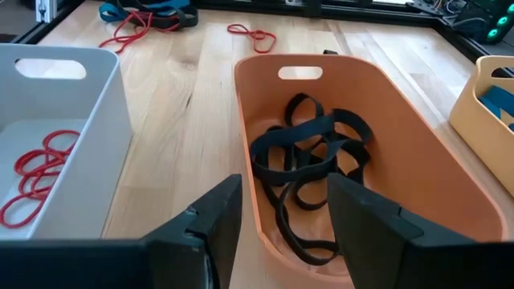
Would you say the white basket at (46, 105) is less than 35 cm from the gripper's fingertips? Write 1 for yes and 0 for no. 1
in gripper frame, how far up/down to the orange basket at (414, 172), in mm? Move 40 mm down.
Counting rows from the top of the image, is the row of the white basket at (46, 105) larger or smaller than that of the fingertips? The row number is smaller for the white basket at (46, 105).
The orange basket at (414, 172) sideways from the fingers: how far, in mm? Should be 118 mm right.
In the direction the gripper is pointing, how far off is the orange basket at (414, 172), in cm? 9.3 cm from the fingertips.
